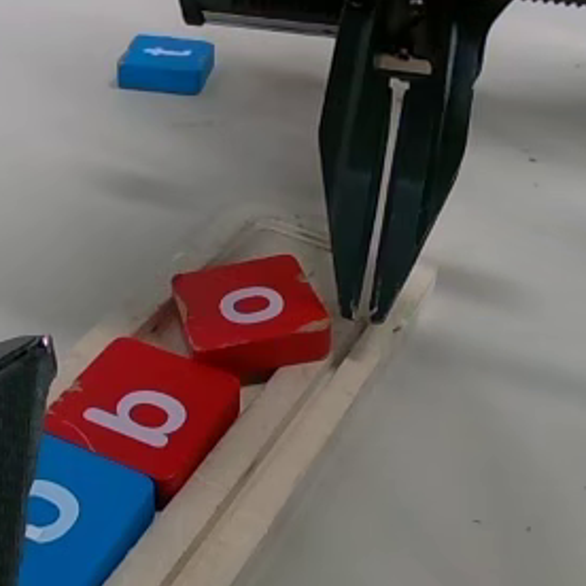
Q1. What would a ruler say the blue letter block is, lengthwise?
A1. approximately 32 millimeters

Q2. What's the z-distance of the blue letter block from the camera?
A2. approximately 296 millimeters

